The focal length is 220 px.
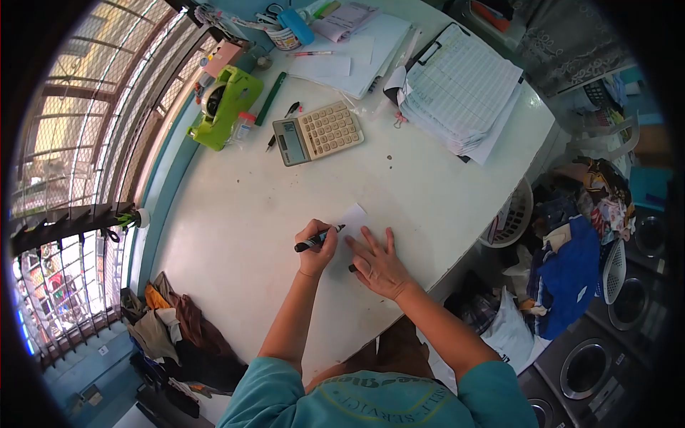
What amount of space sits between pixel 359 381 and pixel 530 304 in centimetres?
94.1

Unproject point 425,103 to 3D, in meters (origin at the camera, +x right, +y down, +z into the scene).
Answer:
(0.169, -0.273, 0.386)

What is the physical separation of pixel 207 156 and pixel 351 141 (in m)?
0.381

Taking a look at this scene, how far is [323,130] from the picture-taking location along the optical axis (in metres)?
0.422

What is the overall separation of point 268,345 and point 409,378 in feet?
0.899

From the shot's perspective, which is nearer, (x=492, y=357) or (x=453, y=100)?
(x=492, y=357)

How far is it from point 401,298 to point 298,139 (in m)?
0.389

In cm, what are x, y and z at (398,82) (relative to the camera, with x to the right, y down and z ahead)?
(10.4, -29.5, 35.3)

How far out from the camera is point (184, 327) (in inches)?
20.59

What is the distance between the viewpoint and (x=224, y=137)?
42.4cm

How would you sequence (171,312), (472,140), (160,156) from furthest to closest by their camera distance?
(171,312), (160,156), (472,140)

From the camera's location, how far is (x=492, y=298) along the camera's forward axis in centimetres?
77.2

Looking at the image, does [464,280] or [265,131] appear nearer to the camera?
[265,131]

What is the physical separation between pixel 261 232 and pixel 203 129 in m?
0.296

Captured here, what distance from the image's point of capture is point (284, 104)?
0.431 meters

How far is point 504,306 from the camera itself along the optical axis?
0.707 m

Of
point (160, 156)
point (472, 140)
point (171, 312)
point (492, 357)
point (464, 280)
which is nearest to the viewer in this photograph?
point (492, 357)

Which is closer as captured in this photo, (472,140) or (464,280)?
(472,140)

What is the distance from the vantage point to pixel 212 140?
0.423m

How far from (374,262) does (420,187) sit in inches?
7.11

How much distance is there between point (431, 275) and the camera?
464 millimetres

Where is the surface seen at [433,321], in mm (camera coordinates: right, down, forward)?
(155, 161, 343)

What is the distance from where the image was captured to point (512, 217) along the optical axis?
831 mm
